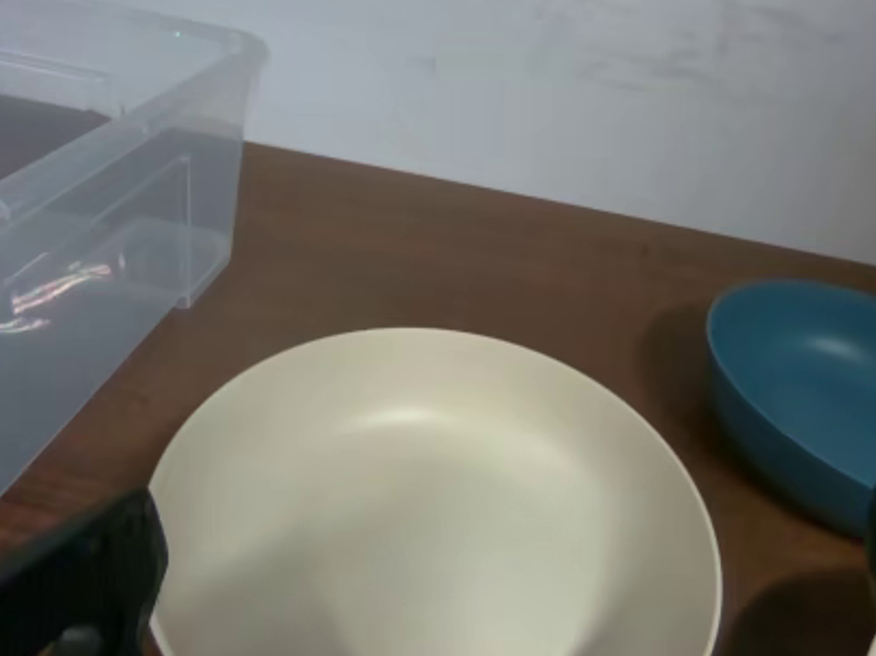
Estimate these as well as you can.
Teleop check — nudging the hand 50 centimeters forward, would it still be short of the blue bowl near (866, 398)? (Y/N)
N.
how far forward along the gripper's pointing direction is the white bowl near (430, 506) relative to the finger tips
Round it.
I'd say 16 centimeters.
Which way to the blue bowl near (866, 398) from the tool tip, left or right?
Right!
